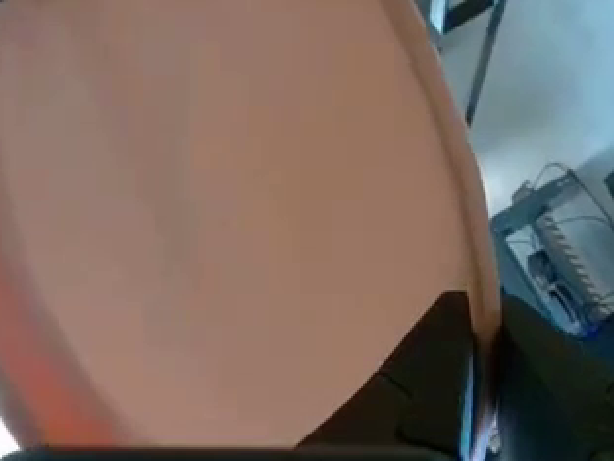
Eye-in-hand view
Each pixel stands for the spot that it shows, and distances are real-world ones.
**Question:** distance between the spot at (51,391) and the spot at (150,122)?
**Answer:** around 9cm

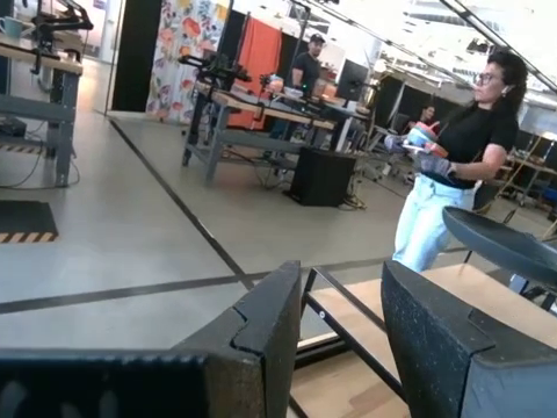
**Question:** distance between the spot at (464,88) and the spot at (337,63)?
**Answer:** around 184cm

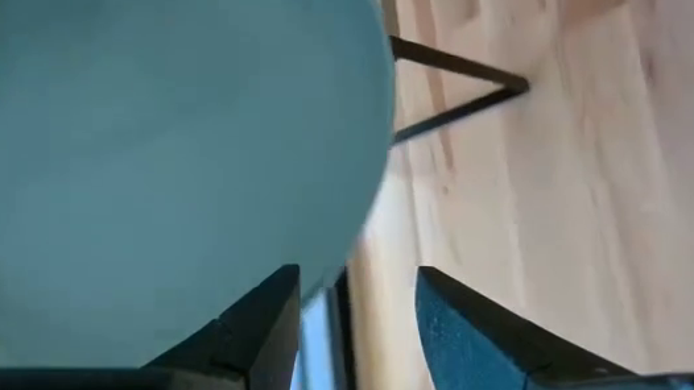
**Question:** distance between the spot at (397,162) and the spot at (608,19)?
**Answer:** around 19cm

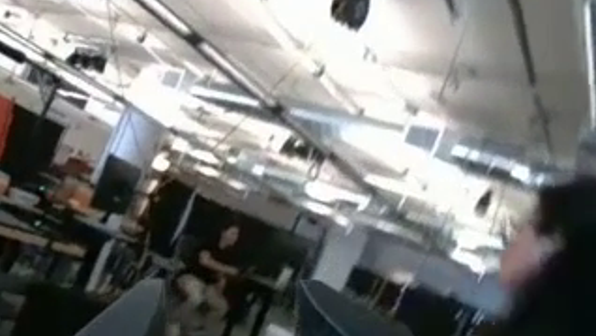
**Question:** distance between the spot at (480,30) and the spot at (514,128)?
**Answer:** around 155cm

